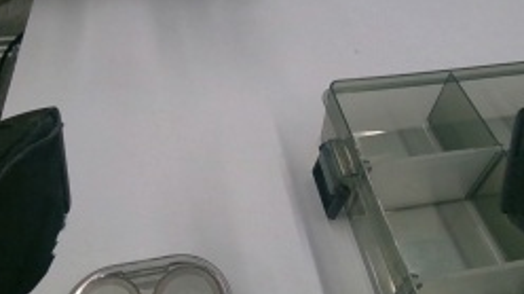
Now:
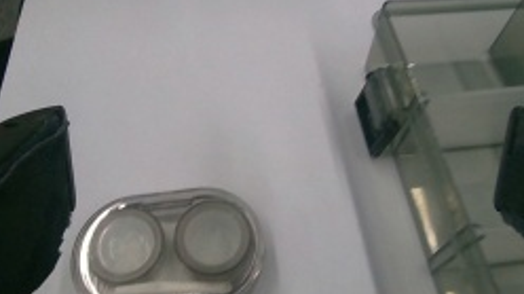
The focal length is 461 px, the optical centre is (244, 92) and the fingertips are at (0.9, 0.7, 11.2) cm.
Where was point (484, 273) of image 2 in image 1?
out of view
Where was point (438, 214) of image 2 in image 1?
[386, 268]
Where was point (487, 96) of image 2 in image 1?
[421, 161]
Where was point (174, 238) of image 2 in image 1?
out of view
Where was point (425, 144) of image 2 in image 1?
[372, 206]
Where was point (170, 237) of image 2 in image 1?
out of view
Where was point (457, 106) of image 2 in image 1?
[401, 170]
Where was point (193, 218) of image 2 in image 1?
[168, 284]
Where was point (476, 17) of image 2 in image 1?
[412, 92]
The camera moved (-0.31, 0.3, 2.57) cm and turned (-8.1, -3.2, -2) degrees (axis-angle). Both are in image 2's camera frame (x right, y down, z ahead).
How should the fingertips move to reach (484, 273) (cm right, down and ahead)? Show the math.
In image 1: out of view, so can't triangulate
Depth by eye ≈ 12.8 cm
Right of the camera = (x − centre x) × depth ÷ focal length = (484 − 244) × 12.8 ÷ 461 = 6.7 cm
Down from the camera = (y − centre y) × depth ÷ focal length = (273 − 92) × 12.8 ÷ 461 = 5.0 cm
From the fingertips = (right, down, depth) − fingertips = (6.7, 5.0, 12.8) − (0.9, 0.7, 11.2) = (5.8, 4.3, 1.6) cm
Between the fingers? no
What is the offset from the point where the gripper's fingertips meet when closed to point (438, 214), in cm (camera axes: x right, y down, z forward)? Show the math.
In image 1: (386, 268)
Lens distortion: small
Without the rotation = (386, 268) rotated by (8.1, 3.2, 2) degrees = (403, 204)
Shift in x = 403 − 438 = -35 px
Pixels from centre = 403 − 244 = 159 px
Depth = (focal length × move right − pixels from centre × move ahead) ÷ shift = (461 × (-0.31) − 159 × 2.57) ÷ (-35) = (-142.91 − 408.63) ÷ (-35) = -551.54 ÷ (-35) = 15.8 cm
Right of the camera = (x − centre x) × depth ÷ focal length = (438 − 244) × 15.8 ÷ 461 = 6.6 cm
Down from the camera = (y − centre y) × depth ÷ focal length = (214 − 92) × 15.8 ÷ 461 = 4.2 cm
From the fingertips = (right, down, depth) − fingertips = (6.6, 4.2, 15.8) − (0.9, 0.7, 11.2) = (5.7, 3.5, 4.6) cm
Between the fingers? no
